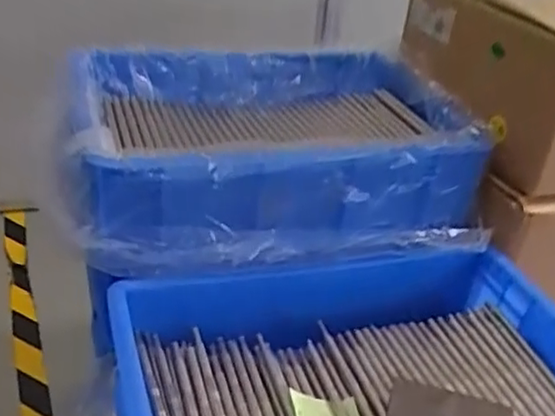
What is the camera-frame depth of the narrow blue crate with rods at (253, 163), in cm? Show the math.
Opposite edges: (66, 147), (492, 147)
Real span across the view ≈ 47.5 cm
Span in the image = 492 − 66 = 426 px
Focal length ≈ 660 px
Distance from the camera = focal length × real span ÷ span in the image = 660 × 47.5 ÷ 426 = 73.6 cm
